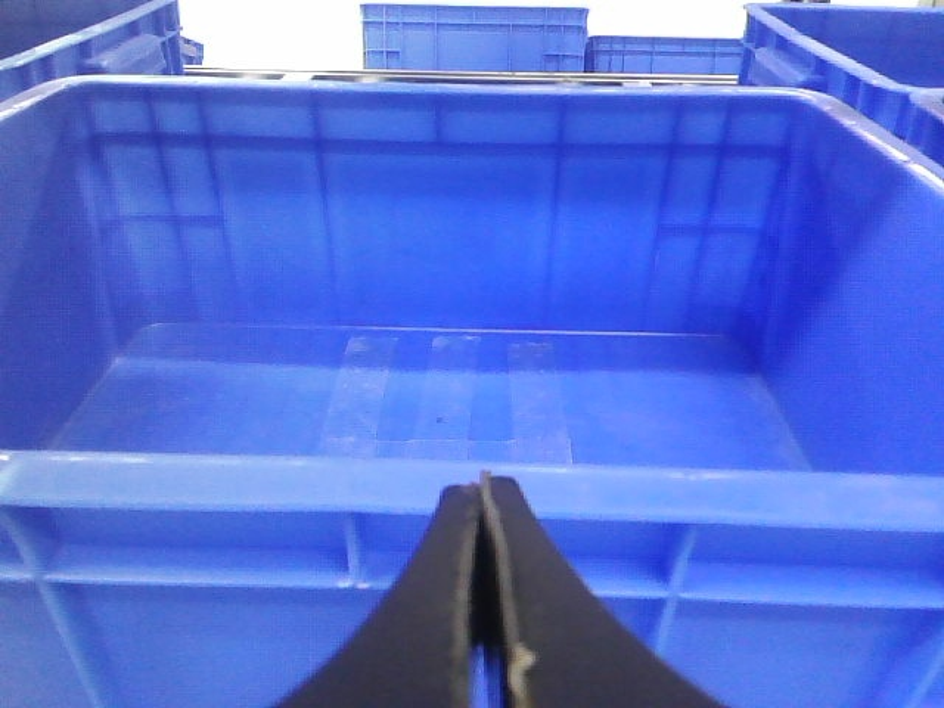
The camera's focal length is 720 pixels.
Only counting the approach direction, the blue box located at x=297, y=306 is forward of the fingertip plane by 353mm.
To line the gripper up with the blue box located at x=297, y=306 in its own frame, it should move 117mm to the left and 76mm down.
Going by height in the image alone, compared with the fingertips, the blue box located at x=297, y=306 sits higher.
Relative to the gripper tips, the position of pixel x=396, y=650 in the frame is lower.
